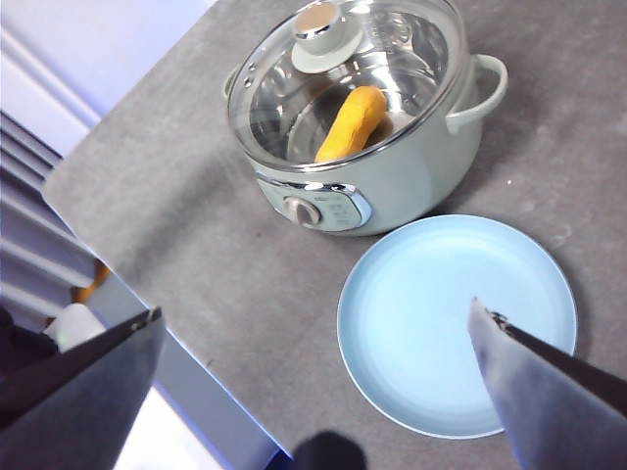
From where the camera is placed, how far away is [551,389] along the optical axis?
96 mm

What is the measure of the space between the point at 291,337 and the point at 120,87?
52.29 inches

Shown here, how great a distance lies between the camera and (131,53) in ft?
4.705

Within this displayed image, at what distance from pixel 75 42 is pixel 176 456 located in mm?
1323

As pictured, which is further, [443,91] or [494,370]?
[443,91]

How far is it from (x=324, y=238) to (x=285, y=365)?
0.481 ft

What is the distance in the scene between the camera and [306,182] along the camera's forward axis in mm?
394

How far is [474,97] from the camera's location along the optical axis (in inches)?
15.27

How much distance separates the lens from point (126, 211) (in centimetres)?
66.3

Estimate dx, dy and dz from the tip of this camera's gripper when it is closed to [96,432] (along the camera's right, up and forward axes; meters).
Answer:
(-0.049, -0.017, -0.038)

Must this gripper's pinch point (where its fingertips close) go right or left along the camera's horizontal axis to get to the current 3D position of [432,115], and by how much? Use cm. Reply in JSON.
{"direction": "right", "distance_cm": 9.1}

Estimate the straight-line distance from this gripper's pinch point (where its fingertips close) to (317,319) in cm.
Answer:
33.0

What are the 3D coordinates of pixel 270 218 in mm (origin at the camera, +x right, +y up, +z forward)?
(-63, 18, 551)

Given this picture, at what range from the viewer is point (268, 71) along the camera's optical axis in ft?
1.593

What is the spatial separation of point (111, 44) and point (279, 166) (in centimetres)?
128.0

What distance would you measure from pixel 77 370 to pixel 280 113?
447 mm

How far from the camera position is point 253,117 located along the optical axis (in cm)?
46.7

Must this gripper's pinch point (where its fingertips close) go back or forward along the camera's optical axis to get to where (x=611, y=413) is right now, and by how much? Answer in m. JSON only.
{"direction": "back", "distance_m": 0.054}

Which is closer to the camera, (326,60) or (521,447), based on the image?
(521,447)

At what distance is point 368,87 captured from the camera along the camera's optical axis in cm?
47.4

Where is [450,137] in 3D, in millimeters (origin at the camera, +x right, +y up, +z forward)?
(113, 85, 389)

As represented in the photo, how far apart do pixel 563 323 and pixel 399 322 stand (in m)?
0.136

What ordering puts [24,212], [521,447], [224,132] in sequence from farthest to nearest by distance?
[24,212] → [224,132] → [521,447]

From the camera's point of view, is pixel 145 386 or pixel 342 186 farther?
pixel 342 186

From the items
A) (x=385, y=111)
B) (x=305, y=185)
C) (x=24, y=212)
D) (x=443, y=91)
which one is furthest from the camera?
(x=24, y=212)

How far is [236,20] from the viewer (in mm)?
832

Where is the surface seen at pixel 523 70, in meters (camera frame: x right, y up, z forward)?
(0.236, 0.191, 0.519)
